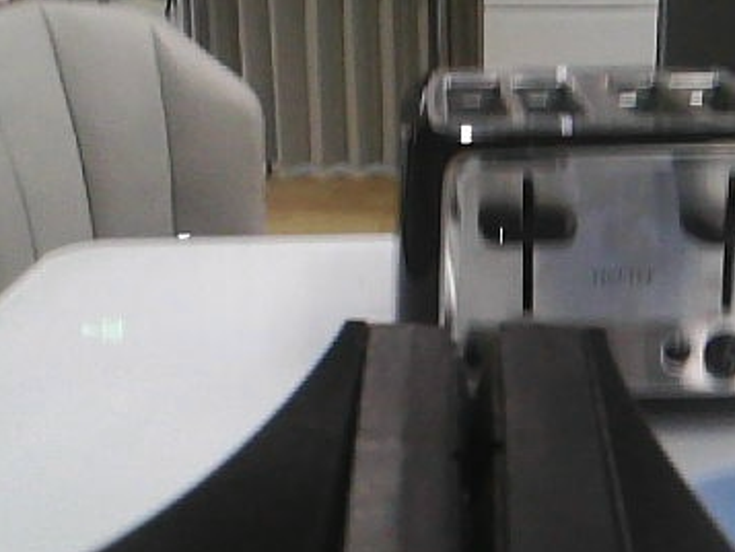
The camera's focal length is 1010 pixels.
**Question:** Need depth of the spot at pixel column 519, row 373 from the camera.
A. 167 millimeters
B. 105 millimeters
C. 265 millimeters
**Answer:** B.

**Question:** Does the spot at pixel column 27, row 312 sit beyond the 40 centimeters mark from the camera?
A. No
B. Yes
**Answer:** B.

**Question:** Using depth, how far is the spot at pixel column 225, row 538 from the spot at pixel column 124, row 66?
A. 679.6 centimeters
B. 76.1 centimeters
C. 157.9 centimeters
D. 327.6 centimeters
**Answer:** C.

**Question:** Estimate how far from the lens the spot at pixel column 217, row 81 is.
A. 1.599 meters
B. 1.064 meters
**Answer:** A.

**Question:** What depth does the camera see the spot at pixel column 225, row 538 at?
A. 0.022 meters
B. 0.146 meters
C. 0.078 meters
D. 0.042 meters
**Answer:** C.

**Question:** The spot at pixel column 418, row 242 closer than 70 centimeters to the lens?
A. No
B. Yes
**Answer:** B.

